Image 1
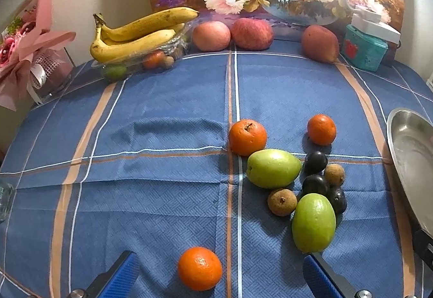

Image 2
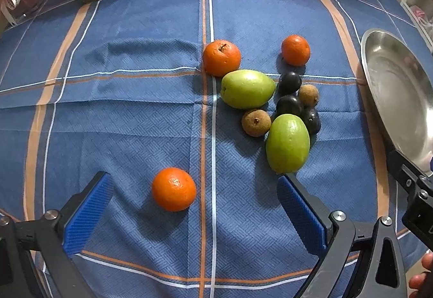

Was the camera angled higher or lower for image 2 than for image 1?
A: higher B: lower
B

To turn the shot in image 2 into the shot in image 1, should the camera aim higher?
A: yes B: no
A

